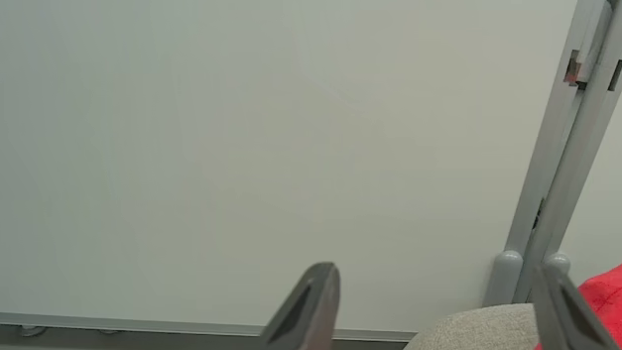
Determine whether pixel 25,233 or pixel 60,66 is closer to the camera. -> Pixel 60,66.
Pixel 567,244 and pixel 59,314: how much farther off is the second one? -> Approximately 10.4 cm.
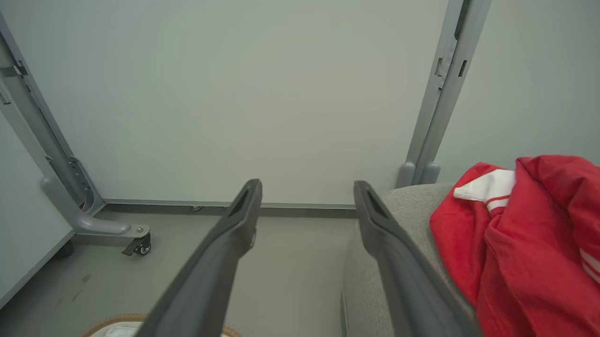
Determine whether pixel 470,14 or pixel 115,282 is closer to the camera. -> Pixel 470,14.
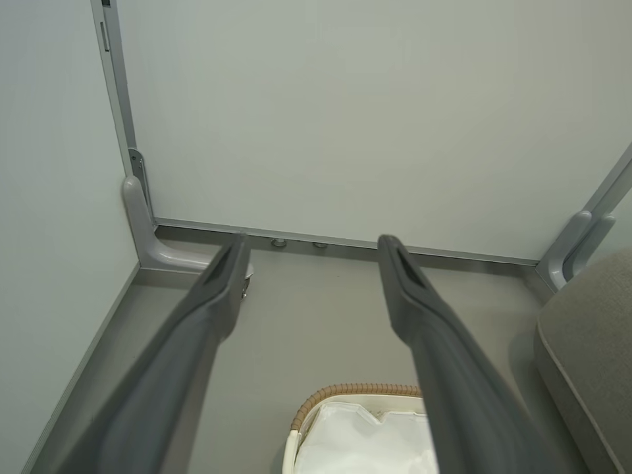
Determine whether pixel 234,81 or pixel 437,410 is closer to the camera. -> Pixel 437,410.
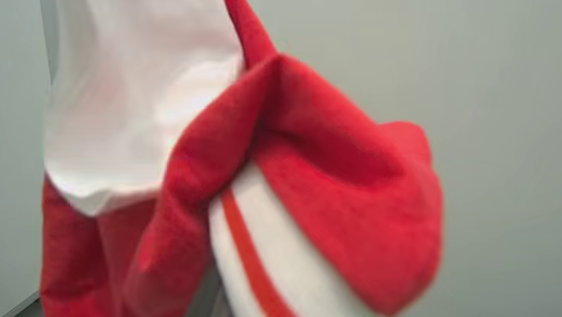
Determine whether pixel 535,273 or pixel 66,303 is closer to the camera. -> Pixel 66,303.
